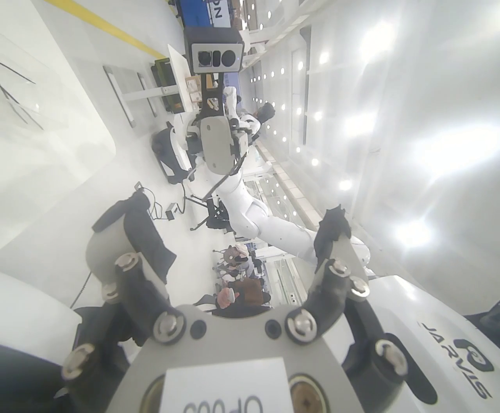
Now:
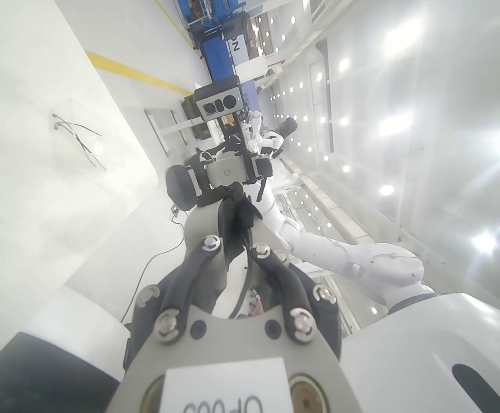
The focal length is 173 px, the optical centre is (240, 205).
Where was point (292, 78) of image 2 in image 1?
[274, 61]
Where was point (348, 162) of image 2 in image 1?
[317, 155]
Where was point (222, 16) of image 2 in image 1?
out of view
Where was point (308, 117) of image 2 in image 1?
[285, 106]
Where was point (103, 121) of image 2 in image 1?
[38, 65]
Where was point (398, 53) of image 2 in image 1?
[372, 56]
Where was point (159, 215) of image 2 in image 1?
[119, 192]
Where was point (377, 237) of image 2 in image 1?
hidden
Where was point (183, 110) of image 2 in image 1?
[152, 74]
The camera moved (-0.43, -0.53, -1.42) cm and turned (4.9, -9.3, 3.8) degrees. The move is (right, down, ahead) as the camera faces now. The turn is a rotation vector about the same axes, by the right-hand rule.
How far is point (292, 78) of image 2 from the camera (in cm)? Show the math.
Match in image 1: (274, 61)
Lens distortion: small
Without the rotation = (274, 61) rotated by (-4.9, 9.3, -3.8) degrees = (292, 77)
Parallax in y = 77 - 78 = -1 px, too small to triangulate
Depth by eye ~ 623.1 cm
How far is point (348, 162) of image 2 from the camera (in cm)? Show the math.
Match in image 1: (317, 155)
Lens distortion: small
Without the rotation = (317, 155) rotated by (-4.9, 9.3, -3.8) degrees = (348, 161)
Parallax in y = 161 - 162 = -1 px, too small to triangulate
Depth by eye ~ 493.9 cm
